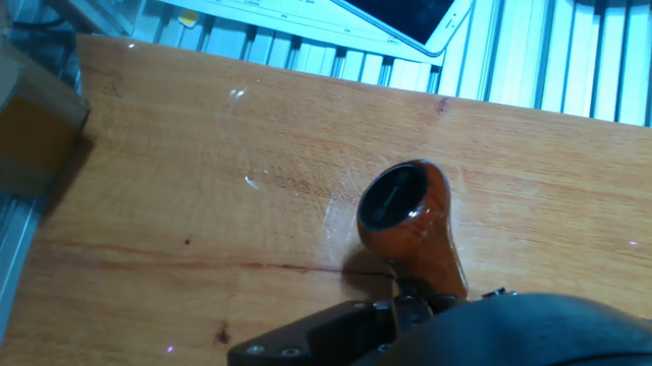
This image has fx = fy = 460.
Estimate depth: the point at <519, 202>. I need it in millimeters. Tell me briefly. Looking through the camera, the point at <519, 202> is about 390 millimeters away.
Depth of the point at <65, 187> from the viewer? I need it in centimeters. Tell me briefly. Looking through the camera, the point at <65, 187> is about 42.7 centimeters away.
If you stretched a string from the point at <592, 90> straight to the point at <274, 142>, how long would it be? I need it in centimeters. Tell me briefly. Taking depth into account, the point at <592, 90> and the point at <274, 142> are 28.6 centimeters apart.
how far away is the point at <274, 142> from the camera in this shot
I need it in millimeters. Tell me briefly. From the lens, the point at <274, 142> is about 420 millimeters away.
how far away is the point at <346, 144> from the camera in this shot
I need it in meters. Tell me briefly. Looking through the camera, the point at <346, 144> is about 0.414 meters away.
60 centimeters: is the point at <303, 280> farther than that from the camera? no
